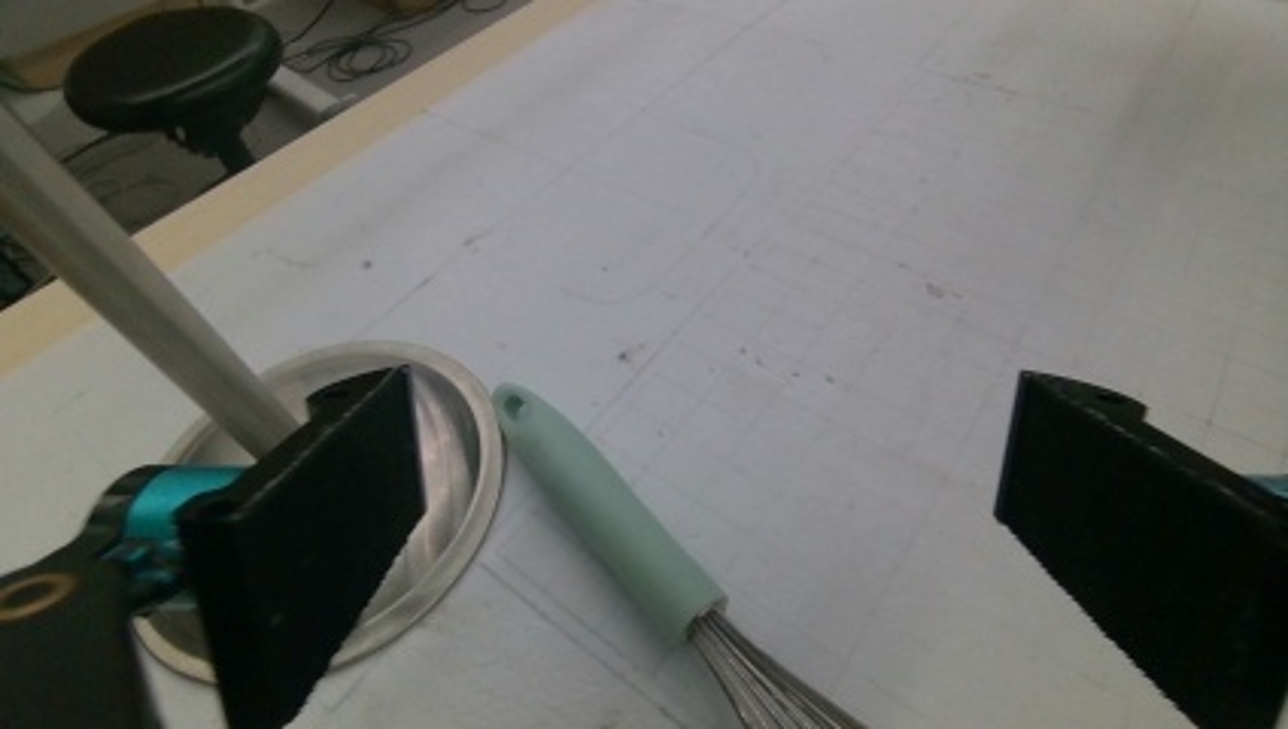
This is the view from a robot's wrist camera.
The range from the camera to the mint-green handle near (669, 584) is 20.5 cm.
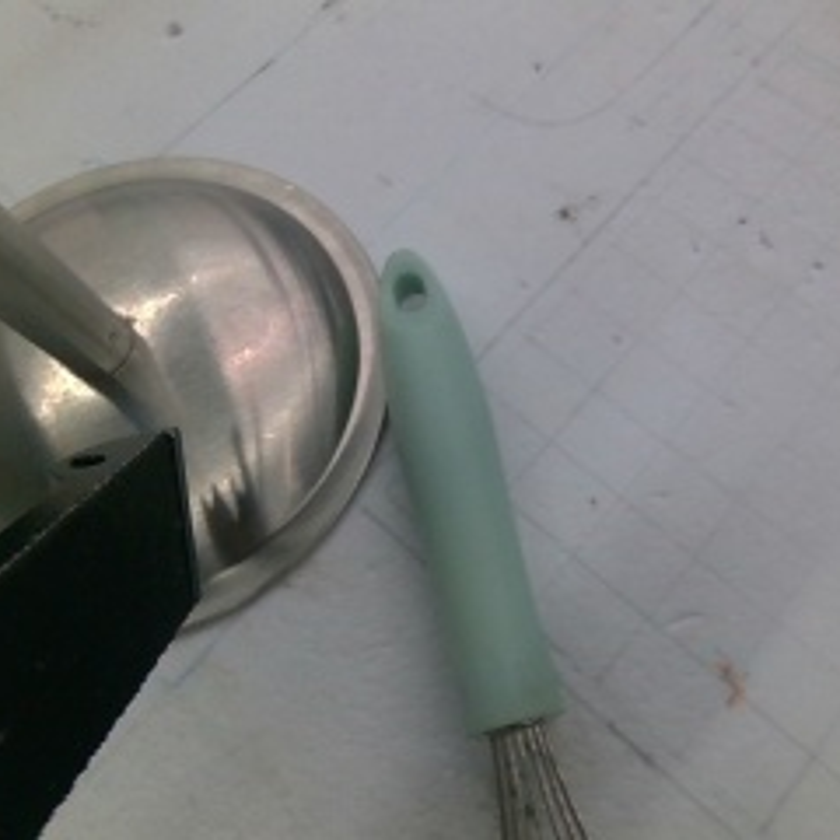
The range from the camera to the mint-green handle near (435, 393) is 18.9 cm.
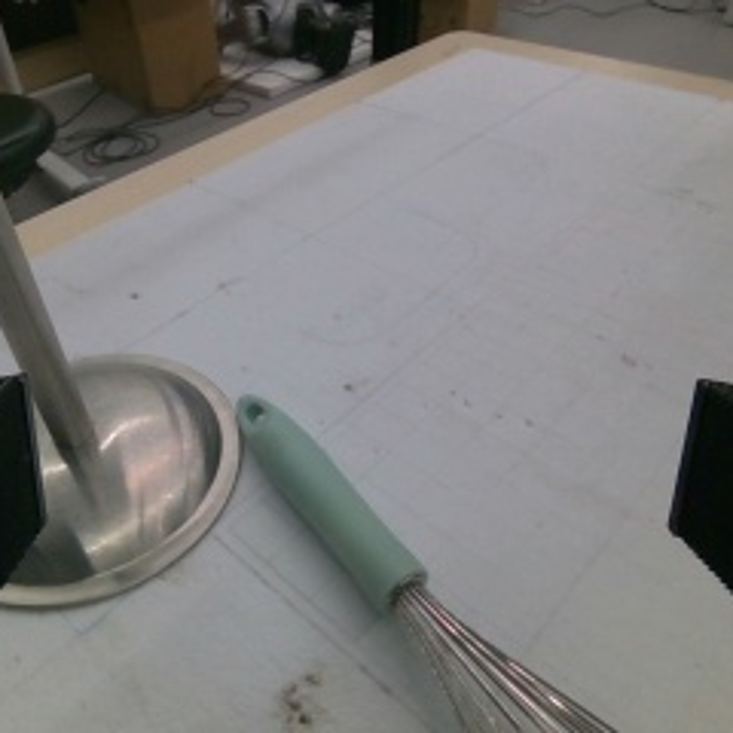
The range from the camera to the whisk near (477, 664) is 22.7 cm.
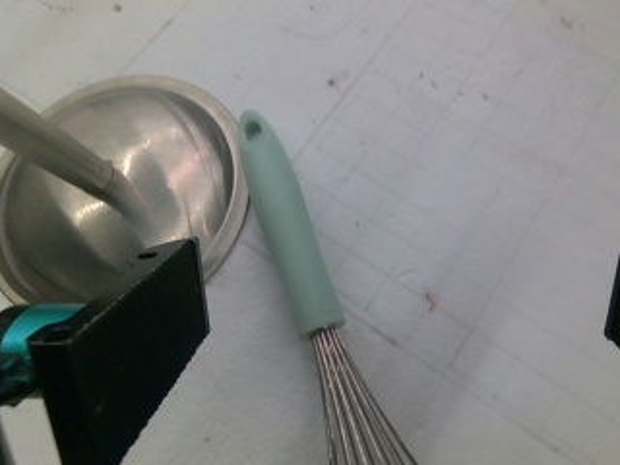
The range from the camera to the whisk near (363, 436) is 18.5 cm.
